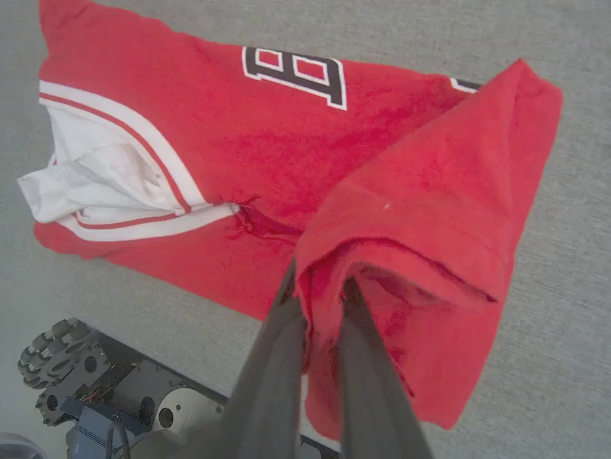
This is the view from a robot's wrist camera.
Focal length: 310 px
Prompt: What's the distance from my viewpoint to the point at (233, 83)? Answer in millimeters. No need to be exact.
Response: 182 millimetres.

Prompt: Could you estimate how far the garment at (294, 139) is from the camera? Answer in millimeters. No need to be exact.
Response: 171 millimetres.

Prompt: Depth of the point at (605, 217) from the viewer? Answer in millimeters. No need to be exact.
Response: 138 millimetres.

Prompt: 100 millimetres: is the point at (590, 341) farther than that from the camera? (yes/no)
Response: Yes.

